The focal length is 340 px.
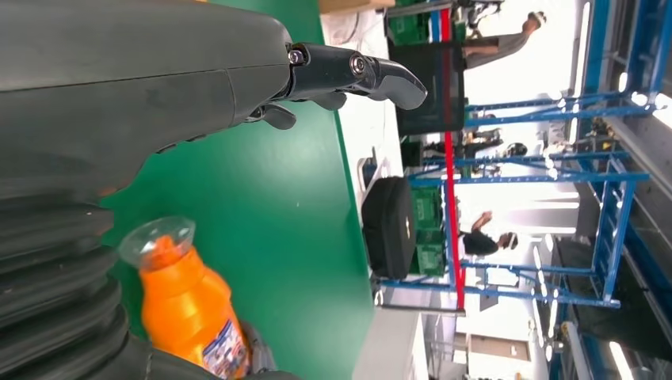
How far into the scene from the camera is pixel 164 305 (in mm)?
290
